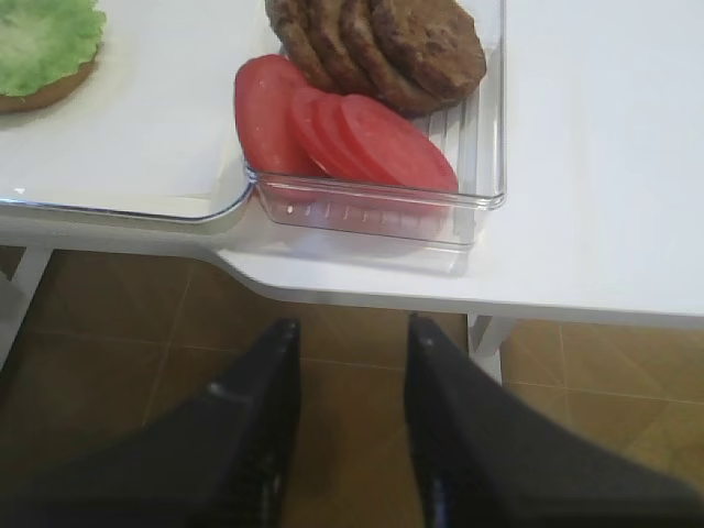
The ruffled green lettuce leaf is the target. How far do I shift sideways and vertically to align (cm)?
Left: 20.5cm, then up: 6.5cm.
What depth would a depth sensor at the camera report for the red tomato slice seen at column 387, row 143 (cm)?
29.5cm.
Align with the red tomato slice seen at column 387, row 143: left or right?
Right.
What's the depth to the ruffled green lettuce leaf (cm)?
36.9cm.
